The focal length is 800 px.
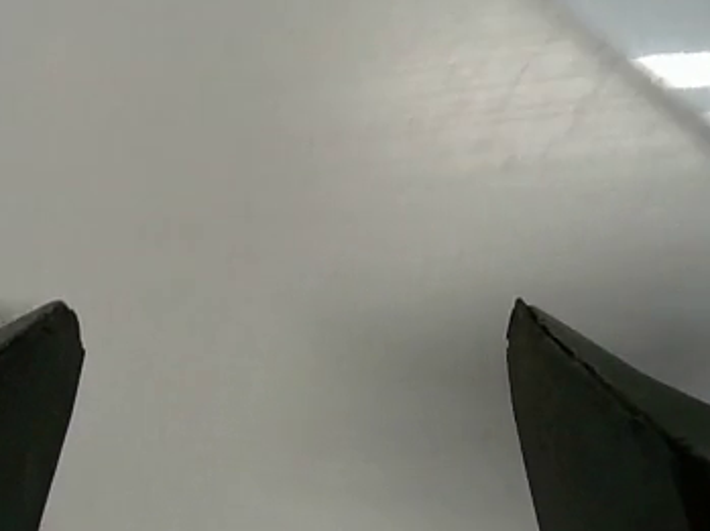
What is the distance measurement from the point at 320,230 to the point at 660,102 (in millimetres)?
129

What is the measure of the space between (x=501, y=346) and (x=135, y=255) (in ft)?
0.524

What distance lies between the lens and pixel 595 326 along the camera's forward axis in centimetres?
27.5

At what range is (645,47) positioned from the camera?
258 mm

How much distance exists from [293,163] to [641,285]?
13.4cm

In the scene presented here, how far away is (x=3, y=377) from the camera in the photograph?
11.3cm

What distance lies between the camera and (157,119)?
0.329 m

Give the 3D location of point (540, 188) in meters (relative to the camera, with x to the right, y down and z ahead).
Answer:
(0.064, -0.027, 0.277)

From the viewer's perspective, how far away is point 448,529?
0.991ft

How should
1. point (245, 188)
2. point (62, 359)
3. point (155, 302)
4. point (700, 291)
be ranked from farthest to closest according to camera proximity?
point (155, 302) > point (245, 188) > point (700, 291) > point (62, 359)

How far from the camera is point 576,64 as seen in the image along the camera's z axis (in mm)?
267

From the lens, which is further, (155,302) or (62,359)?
(155,302)

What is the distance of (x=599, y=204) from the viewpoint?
0.270m

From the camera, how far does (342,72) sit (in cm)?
29.8

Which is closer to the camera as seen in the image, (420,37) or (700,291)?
(700,291)

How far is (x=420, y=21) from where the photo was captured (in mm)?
286

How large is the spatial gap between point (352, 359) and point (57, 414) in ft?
0.585

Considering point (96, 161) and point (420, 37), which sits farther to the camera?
point (96, 161)

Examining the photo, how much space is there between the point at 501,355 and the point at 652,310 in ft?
0.175

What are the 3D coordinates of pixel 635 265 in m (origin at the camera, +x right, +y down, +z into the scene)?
(0.093, 0.000, 0.269)

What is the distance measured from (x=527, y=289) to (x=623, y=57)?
8.4cm

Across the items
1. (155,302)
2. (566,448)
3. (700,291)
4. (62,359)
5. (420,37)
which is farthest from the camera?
(155,302)

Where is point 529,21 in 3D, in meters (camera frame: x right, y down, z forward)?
(0.060, -0.084, 0.271)
